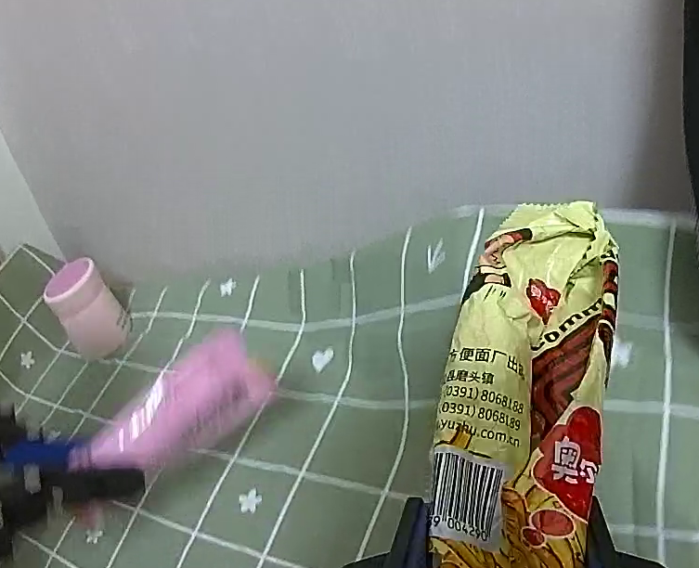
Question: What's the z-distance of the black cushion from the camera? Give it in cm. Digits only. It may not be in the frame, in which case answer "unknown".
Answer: unknown

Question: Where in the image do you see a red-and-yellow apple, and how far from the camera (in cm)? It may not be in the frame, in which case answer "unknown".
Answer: unknown

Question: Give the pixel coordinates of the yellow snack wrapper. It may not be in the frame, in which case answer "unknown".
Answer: (528, 437)

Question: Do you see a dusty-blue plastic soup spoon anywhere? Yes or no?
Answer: no

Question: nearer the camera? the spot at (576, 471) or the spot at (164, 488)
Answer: spot at (576, 471)

